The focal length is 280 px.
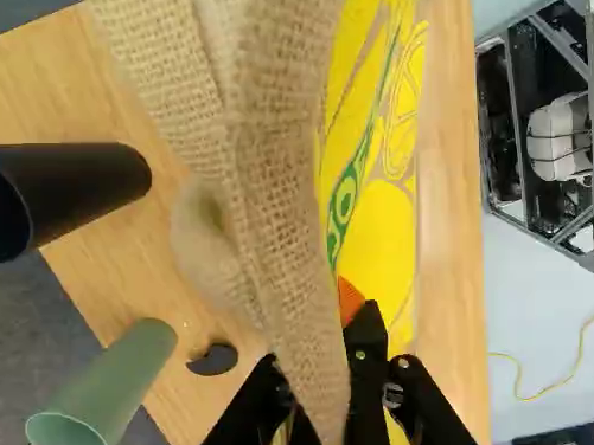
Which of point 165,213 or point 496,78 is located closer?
point 165,213

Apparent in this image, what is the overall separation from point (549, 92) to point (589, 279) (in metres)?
0.961

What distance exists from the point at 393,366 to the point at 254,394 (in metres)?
0.060

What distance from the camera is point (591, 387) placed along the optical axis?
116.1 centimetres

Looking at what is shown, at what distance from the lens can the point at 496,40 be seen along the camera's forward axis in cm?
73.4

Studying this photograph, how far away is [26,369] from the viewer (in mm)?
410

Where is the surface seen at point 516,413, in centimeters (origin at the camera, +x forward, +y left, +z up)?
(125.8, -114.7, -100.8)

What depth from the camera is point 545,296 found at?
3.466ft

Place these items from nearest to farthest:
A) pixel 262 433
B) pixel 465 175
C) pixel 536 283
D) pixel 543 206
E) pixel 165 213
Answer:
pixel 262 433
pixel 465 175
pixel 165 213
pixel 543 206
pixel 536 283

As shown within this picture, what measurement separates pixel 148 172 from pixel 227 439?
0.352 meters

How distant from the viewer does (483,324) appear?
1.282ft

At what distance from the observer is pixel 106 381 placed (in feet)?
1.113

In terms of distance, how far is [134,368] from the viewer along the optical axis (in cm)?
37.0

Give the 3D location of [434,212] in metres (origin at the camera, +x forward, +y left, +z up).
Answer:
(0.350, -0.179, 0.014)

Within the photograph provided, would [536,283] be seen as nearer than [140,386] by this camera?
No

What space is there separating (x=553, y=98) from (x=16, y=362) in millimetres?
1080

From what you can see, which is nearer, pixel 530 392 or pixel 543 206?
pixel 543 206

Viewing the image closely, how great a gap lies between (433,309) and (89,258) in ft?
1.625

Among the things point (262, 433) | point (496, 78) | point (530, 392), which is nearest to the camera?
point (262, 433)

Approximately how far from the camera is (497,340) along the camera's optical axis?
1143mm

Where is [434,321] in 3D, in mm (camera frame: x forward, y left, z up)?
(398, -209, -151)

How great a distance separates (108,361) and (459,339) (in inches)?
19.08

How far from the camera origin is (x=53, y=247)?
434 millimetres
